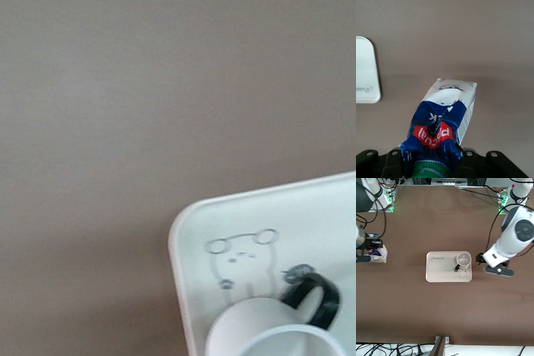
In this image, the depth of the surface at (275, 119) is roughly 0.406 m.
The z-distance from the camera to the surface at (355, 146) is 0.416 m.
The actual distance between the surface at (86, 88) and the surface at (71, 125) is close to 0.031 m.
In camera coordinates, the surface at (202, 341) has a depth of 0.402 m.
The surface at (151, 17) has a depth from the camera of 0.391 m.
